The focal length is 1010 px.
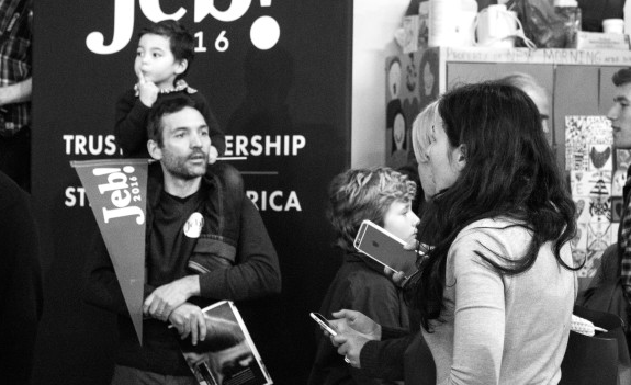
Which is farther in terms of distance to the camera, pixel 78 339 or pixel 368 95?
pixel 368 95

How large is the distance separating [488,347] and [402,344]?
51 centimetres

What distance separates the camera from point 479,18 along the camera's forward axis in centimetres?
468

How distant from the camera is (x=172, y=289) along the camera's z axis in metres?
3.13

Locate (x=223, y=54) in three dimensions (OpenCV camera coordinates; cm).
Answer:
(-35, -53, 385)

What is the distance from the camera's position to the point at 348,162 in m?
3.78

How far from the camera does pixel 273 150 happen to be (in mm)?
3803

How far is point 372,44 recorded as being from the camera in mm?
5287

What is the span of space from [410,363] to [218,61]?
6.72 ft

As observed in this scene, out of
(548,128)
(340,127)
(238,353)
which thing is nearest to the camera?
(238,353)

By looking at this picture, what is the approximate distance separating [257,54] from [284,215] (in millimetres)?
618

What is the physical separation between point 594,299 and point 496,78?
163 centimetres

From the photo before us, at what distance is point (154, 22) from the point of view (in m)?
3.85

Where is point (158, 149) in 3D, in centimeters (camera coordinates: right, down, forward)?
(-51, -14, 331)

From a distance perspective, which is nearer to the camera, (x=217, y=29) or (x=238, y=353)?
(x=238, y=353)

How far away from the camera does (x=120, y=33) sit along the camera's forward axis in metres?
3.87

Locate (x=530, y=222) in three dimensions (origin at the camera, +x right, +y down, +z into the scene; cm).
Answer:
(40, 5, 188)

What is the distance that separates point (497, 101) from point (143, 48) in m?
1.82

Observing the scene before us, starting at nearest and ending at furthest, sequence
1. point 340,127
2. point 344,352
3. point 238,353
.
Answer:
1. point 344,352
2. point 238,353
3. point 340,127

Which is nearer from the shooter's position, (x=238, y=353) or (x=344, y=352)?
(x=344, y=352)

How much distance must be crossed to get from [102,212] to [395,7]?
255 centimetres

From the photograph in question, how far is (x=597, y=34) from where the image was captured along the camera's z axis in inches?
187

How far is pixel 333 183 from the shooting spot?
10.3 feet
